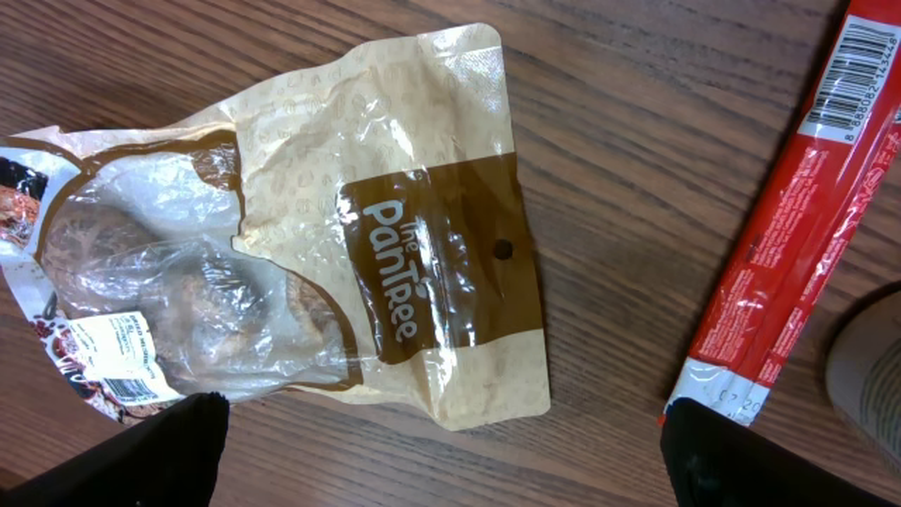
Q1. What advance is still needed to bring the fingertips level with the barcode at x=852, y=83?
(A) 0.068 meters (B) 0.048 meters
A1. (A) 0.068 meters

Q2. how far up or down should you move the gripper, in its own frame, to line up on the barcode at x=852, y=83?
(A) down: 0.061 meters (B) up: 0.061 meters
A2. (B) up: 0.061 meters

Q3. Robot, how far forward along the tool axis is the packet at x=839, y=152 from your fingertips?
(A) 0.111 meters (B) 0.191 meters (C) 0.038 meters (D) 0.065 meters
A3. (D) 0.065 meters

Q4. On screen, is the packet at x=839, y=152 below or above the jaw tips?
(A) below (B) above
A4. (B) above

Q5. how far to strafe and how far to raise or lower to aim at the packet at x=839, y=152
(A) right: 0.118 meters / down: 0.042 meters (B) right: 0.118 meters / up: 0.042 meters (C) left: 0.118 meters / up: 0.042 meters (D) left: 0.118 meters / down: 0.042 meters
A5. (B) right: 0.118 meters / up: 0.042 meters

